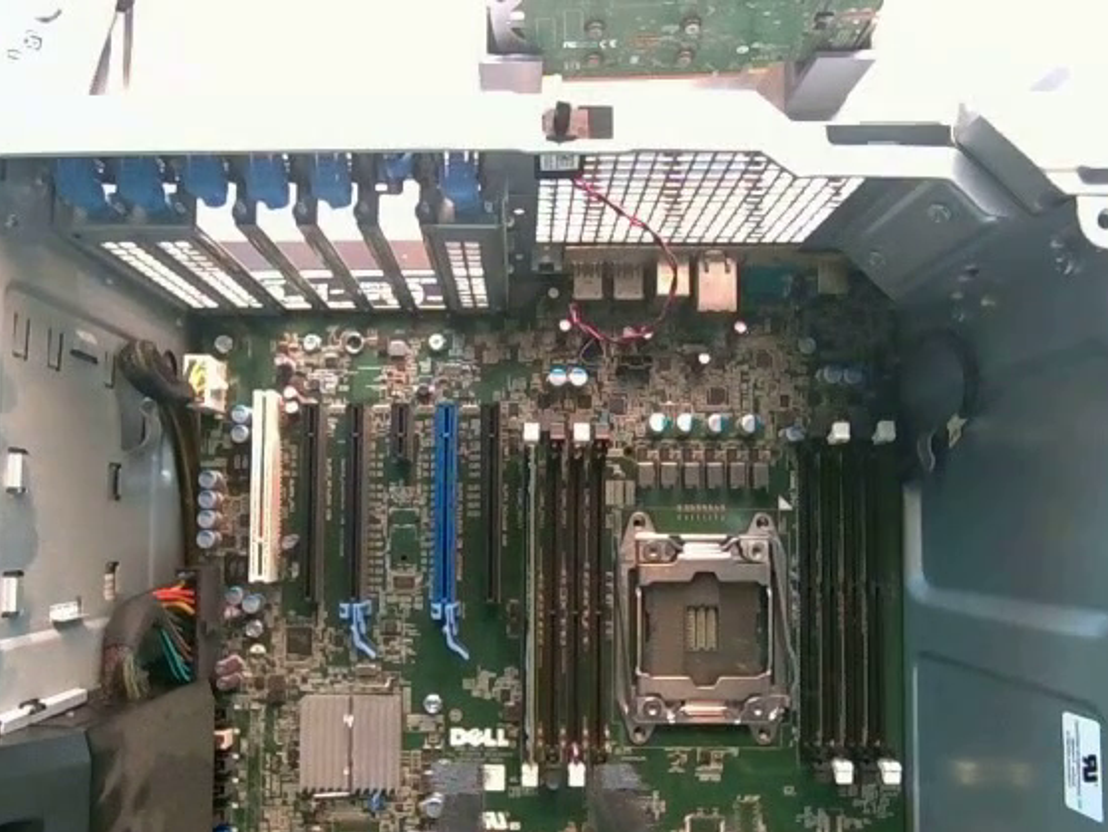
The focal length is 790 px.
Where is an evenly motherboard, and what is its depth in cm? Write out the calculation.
Location: (549, 554)
Opposite edges: (227, 578), (899, 566)
Size in the image = √((899 − 227)² + (578 − 566)²) = 672 px
Physical size ≈ 30.6 cm
Depth = focal length × physical size / size in the image = 790 × 30.6 / 672 = 36.0 cm
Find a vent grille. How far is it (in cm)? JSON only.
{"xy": [697, 197], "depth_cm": 28.0}
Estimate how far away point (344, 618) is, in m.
0.341
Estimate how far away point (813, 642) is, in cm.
35.0
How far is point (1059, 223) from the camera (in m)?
0.221
